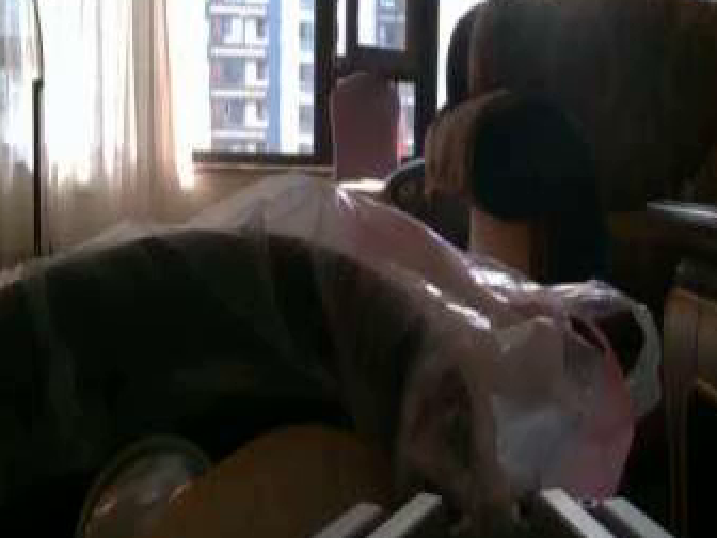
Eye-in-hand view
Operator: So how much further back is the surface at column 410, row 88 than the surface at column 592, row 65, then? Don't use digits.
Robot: two hundred thirteen centimetres
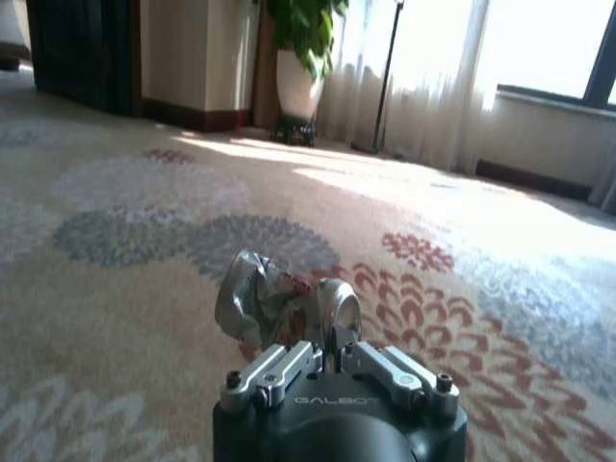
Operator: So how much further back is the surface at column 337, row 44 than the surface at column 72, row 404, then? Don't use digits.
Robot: two hundred ten centimetres
